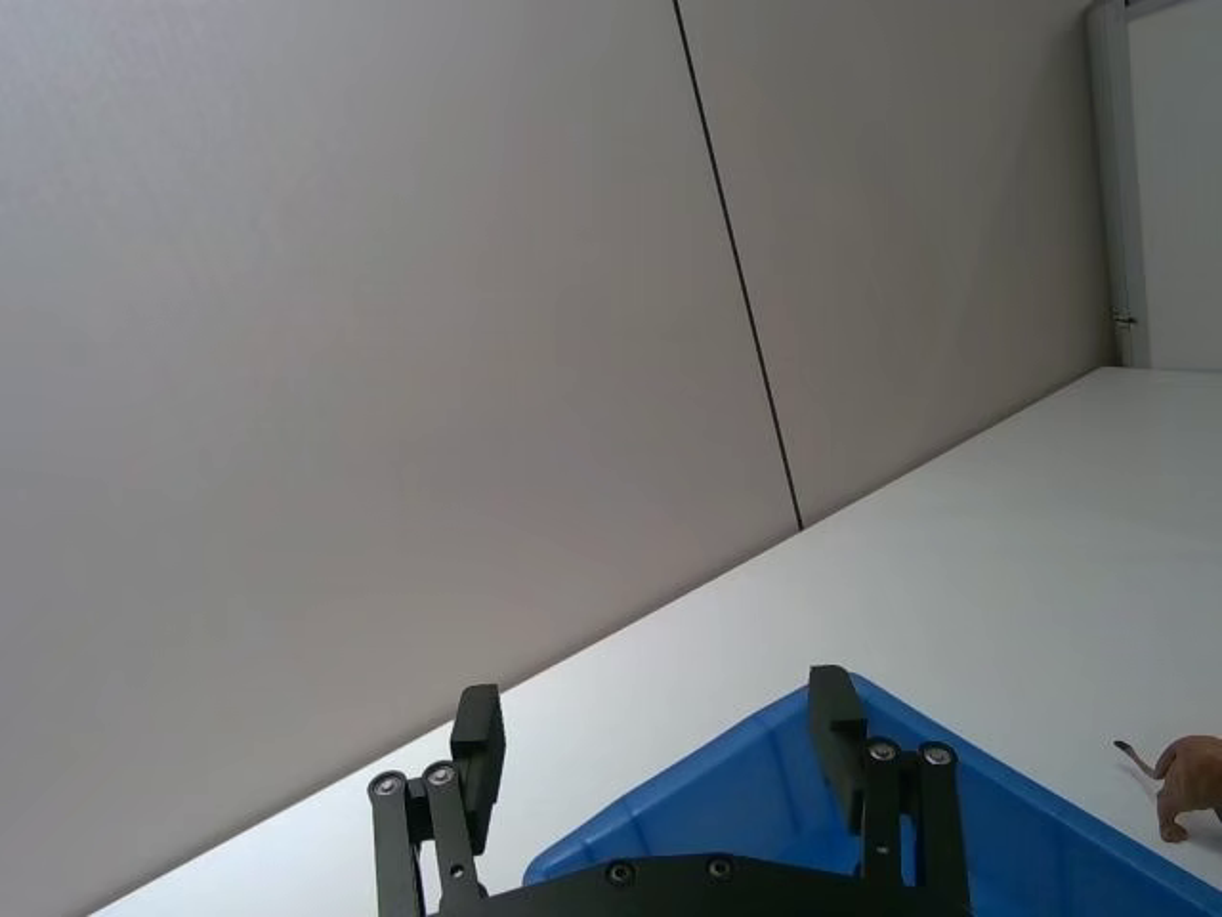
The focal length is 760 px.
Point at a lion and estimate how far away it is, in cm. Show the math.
Position in the image: (1190, 778)
Opposite edges: (1167, 746), (1173, 844)
Size in pixels = sqrt((1173 - 1167)^2 + (844 - 746)^2) = 98 px
Actual size ≈ 3.8 cm
Distance = focal length * actual size / size in pixels = 760 * 3.8 / 98 = 29.5 cm
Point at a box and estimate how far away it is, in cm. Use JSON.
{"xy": [995, 812], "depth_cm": 28.2}
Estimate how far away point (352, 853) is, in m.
0.427
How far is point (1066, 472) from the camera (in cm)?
61.8
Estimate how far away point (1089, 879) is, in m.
0.252
